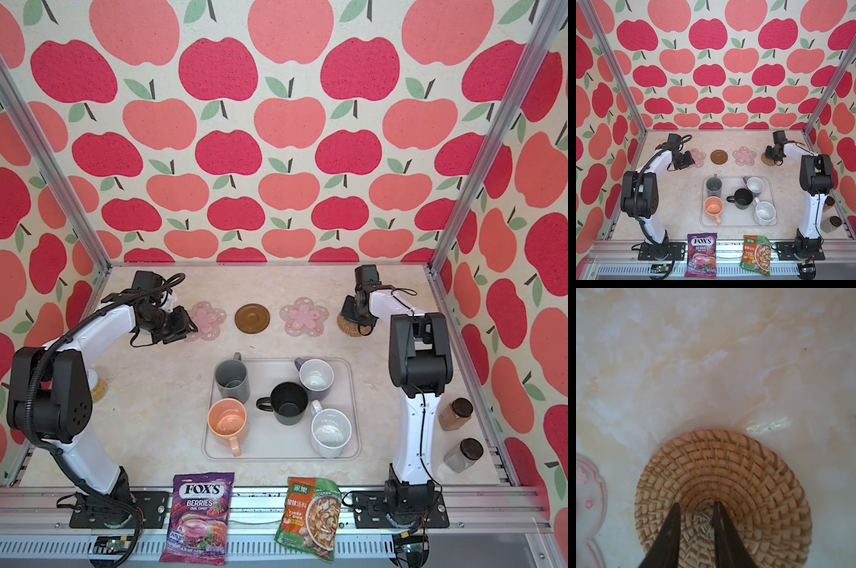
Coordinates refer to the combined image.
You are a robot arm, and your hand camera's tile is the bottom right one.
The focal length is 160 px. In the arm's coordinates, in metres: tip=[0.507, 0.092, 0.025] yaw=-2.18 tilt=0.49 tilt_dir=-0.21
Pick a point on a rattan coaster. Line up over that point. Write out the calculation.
Rattan coaster: at (723, 481)
Where the gripper would land: (696, 510)
Error right in the image ≈ 0.016 m
Error up in the image ≈ 0.019 m
Image right, in the arm's axes = (cos(yaw), sin(yaw)) = (cos(-2.18), sin(-2.18)) = (-0.572, -0.820)
Image up, in the arm's axes = (-sin(yaw), cos(yaw)) = (0.820, -0.572)
Move = error right × image right + error up × image up = 0.016 × (-0.572, -0.820) + 0.019 × (0.820, -0.572) = (0.006, -0.024) m
Target = tip + move = (0.507, 0.092) + (0.006, -0.024) = (0.513, 0.068) m
Distance to move = √(0.006² + (-0.024)²) = 0.025 m
Already lined up (within 0.02 m)? 0.025 ≥ 0.02, so no
